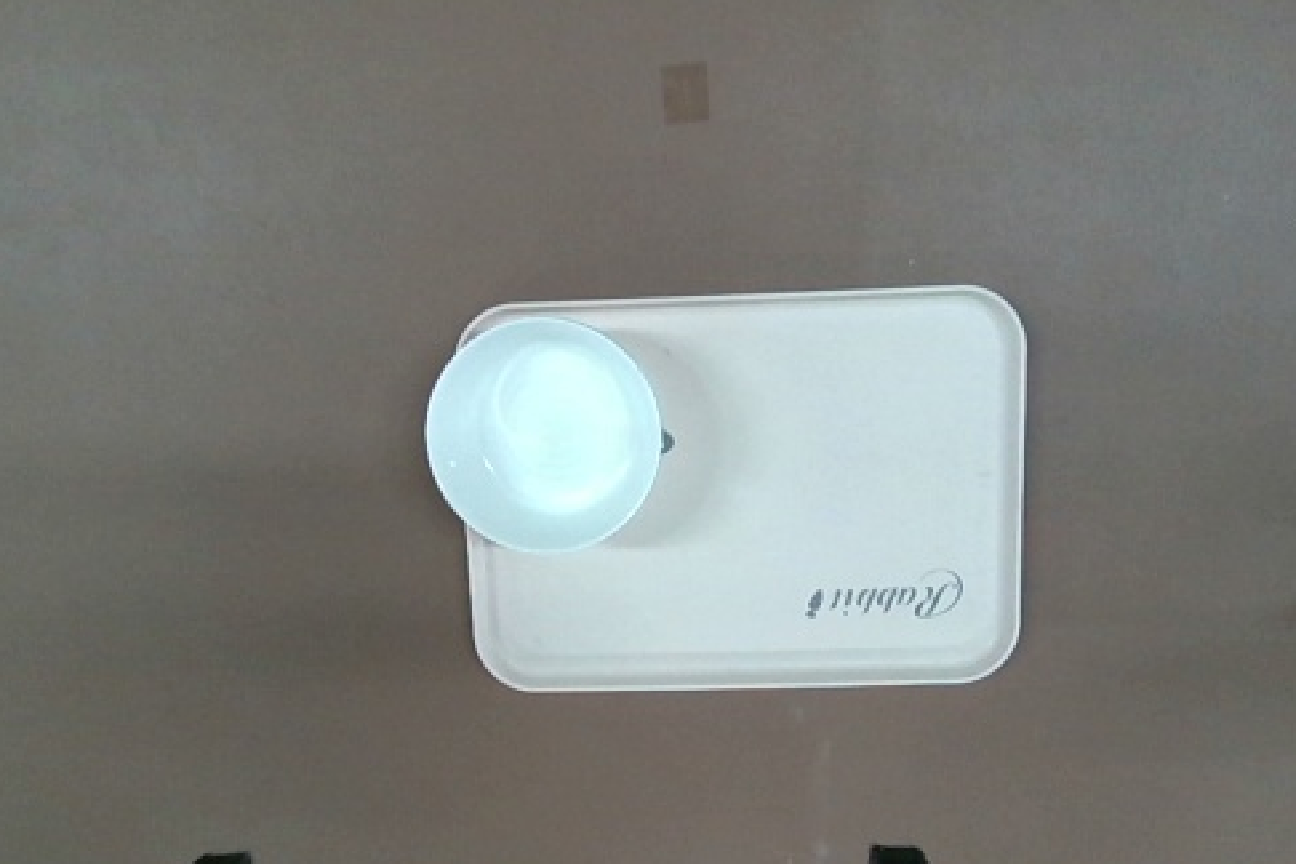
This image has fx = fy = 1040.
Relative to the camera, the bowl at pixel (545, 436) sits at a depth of 559 millimetres.
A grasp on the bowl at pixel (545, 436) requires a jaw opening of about 120 millimetres.
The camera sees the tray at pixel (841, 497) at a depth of 572 millimetres.
